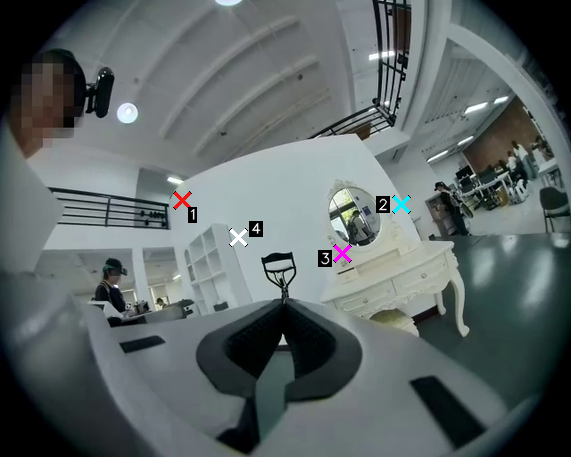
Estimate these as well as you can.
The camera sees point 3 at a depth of 4 feet.
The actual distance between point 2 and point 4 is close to 6 feet.
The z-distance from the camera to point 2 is 3 feet.
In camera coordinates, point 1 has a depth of 8 feet.
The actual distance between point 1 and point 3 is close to 11 feet.
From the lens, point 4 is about 6 feet away.
